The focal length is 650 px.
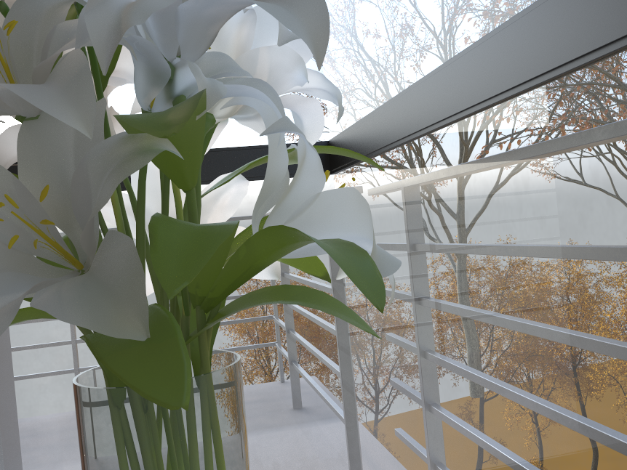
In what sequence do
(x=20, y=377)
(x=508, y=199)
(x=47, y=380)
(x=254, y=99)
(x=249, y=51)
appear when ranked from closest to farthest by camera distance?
(x=254, y=99)
(x=249, y=51)
(x=508, y=199)
(x=47, y=380)
(x=20, y=377)

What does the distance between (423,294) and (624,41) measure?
4709 millimetres

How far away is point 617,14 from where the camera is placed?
0.60 meters

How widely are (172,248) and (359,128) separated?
44.8 inches

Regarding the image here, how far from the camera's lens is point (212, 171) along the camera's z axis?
5.62 ft

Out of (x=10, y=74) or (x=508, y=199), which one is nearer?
(x=10, y=74)

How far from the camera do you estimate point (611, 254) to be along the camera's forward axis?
419cm

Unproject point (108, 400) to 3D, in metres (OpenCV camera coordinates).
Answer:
(-0.16, 0.13, 0.50)

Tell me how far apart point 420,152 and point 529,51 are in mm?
16681

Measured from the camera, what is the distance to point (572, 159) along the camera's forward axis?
2.58m

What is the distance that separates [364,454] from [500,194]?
3.32 metres

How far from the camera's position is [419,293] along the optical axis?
5225 millimetres

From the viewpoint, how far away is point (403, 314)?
3.31 meters

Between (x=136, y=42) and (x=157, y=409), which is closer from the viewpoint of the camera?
(x=136, y=42)

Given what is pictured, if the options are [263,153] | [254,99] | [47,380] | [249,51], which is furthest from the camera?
[47,380]

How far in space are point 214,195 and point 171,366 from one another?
38cm

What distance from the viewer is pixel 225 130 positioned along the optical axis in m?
4.30

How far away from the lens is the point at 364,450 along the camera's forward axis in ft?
17.8

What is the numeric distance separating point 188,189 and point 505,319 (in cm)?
444

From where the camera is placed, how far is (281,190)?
575 millimetres

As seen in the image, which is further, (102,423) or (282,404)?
(282,404)

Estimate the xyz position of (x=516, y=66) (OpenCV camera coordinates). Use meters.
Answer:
(0.25, -0.21, 0.79)

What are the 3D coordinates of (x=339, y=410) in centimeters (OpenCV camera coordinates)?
(27, 182, 668)
